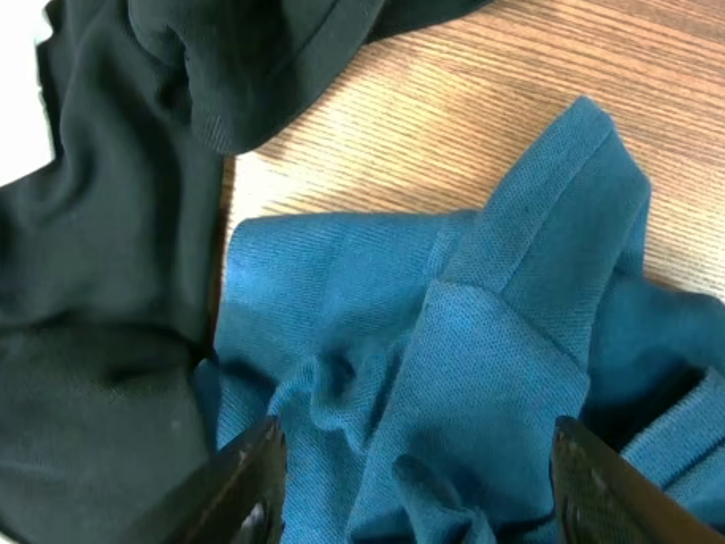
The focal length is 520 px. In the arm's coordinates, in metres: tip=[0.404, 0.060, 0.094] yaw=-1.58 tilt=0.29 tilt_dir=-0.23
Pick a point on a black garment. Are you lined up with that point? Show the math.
Black garment: at (61, 335)
Where the gripper would land: (407, 345)
Error right in the image ≈ -0.115 m
Error up in the image ≈ -0.006 m
Image right, in the arm's axes = (cos(yaw), sin(yaw)) = (cos(-1.58), sin(-1.58)) = (-0.009, -1.000)
Image up, in the arm's axes = (-sin(yaw), cos(yaw)) = (1.000, -0.009)
Move = error right * image right + error up * image up = -0.115 * (-0.009, -1.000) + (-0.006) * (1.000, -0.009) = (-0.005, 0.115) m
Goal = tip + move = (0.404, 0.060) + (-0.005, 0.115) = (0.399, 0.175) m
Distance to move = sqrt((-0.005)^2 + 0.115^2) = 0.115 m
Lined up (within 0.02 m)? 0.115 >= 0.02, so no
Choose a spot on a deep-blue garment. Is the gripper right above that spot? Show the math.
Deep-blue garment: at (424, 332)
Where the gripper would land: (407, 345)
Error right in the image ≈ 0.005 m
Error up in the image ≈ 0.004 m
Image right, in the arm's axes = (cos(yaw), sin(yaw)) = (cos(-1.58), sin(-1.58)) = (-0.009, -1.000)
Image up, in the arm's axes = (-sin(yaw), cos(yaw)) = (1.000, -0.009)
Move = error right * image right + error up * image up = 0.005 * (-0.009, -1.000) + 0.004 * (1.000, -0.009) = (0.004, -0.005) m
Goal = tip + move = (0.404, 0.060) + (0.004, -0.005) = (0.408, 0.055) m
Distance to move = sqrt(0.004^2 + (-0.005)^2) = 0.006 m
Lined up (within 0.02 m)? 0.006 < 0.02, so yes
